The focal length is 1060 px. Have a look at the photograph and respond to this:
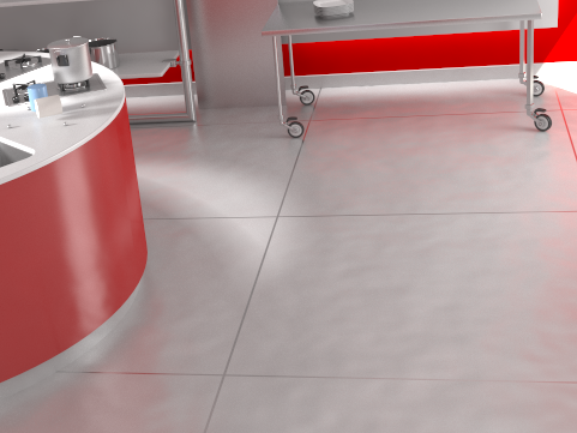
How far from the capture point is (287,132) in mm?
6632

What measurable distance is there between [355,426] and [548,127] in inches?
120

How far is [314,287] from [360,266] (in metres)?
0.27

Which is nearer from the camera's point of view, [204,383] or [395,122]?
[204,383]

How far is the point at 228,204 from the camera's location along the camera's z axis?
18.5 feet

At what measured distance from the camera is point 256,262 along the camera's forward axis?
4.99m

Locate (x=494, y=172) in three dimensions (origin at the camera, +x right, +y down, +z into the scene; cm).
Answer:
(108, -23, 577)

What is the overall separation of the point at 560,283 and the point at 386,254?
0.78 metres

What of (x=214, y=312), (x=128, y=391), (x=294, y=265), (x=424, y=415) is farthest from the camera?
(x=294, y=265)

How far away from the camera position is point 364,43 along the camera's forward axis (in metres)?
7.29

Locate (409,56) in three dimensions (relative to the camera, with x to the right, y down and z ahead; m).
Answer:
(0.80, -1.07, 7.28)

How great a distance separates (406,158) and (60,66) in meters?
2.19

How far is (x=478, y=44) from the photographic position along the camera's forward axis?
720cm

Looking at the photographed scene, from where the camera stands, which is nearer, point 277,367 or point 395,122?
point 277,367

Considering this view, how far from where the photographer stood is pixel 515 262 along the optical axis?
4.80 metres

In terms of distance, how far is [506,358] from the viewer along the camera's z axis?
13.4ft

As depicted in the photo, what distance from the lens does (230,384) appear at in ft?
13.2

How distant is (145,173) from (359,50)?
6.33 feet

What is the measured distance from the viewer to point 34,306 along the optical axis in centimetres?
399

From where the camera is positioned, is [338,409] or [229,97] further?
[229,97]

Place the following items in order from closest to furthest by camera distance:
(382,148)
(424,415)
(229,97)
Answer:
(424,415), (382,148), (229,97)

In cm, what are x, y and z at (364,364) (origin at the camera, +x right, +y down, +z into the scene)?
(28, 56, 410)

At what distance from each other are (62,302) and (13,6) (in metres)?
3.68
